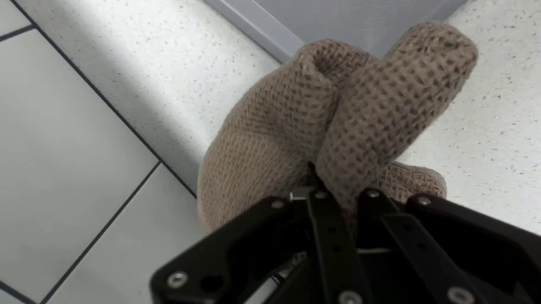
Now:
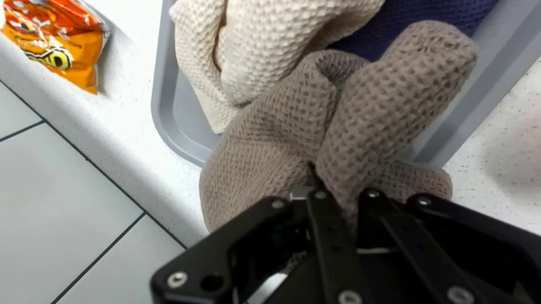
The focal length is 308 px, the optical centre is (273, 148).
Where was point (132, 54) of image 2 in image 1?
out of view
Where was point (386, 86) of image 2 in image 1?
moved
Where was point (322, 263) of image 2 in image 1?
on the gripper
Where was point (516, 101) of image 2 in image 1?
out of view
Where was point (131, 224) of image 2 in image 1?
[8, 35]
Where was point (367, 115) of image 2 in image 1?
moved
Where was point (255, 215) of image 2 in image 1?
on the gripper
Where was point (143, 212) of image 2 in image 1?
[32, 25]
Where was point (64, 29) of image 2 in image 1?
out of view
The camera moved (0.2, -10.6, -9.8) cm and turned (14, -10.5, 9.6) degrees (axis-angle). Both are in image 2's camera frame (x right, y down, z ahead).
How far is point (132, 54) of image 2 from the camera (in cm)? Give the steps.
Match in image 1: out of view, so can't triangulate
Estimated depth ≈ 35.9 cm
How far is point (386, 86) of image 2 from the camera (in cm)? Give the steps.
Match in image 1: it moved, so can't triangulate
Estimated depth ≈ 11.5 cm
